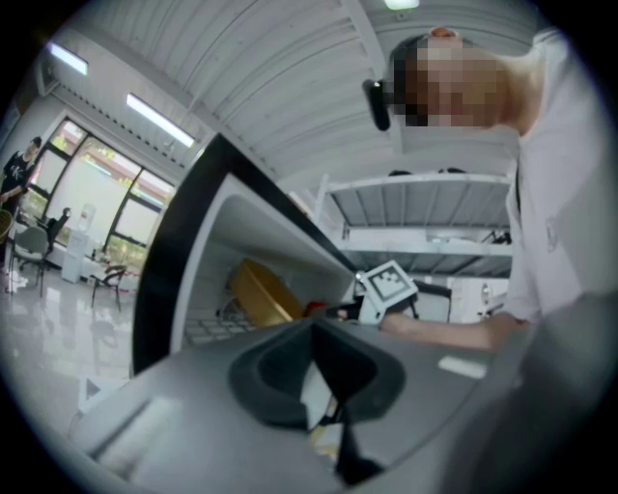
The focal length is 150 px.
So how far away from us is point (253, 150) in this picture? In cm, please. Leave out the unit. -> 189.4
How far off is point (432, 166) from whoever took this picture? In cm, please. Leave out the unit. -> 118.7
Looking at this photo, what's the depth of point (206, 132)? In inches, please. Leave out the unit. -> 59.5
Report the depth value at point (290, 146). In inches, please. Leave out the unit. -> 69.1
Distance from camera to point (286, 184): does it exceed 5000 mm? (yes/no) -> No
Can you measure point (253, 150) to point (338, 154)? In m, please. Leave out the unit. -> 1.267
